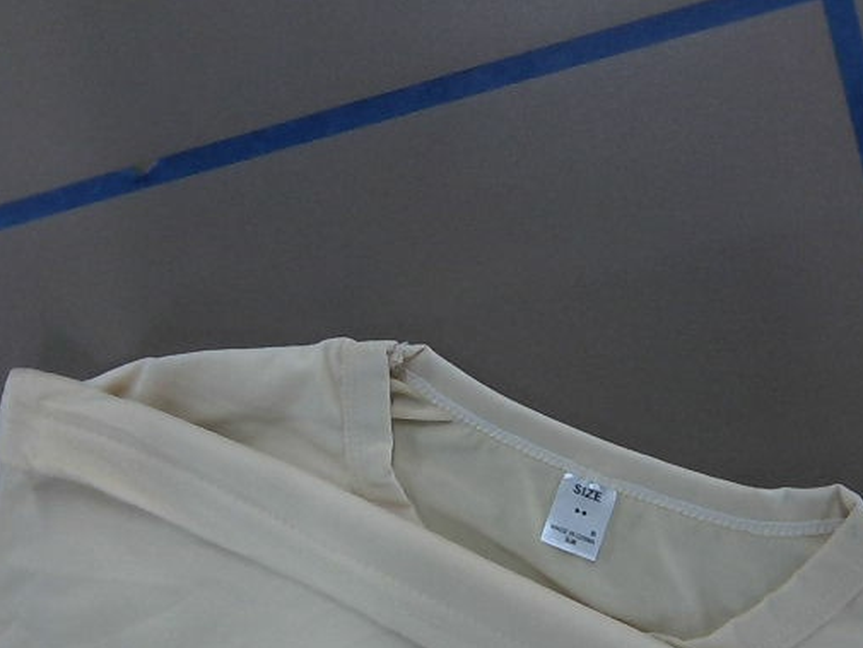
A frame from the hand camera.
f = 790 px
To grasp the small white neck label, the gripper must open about 2.0 cm.
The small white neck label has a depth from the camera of 28.2 cm.
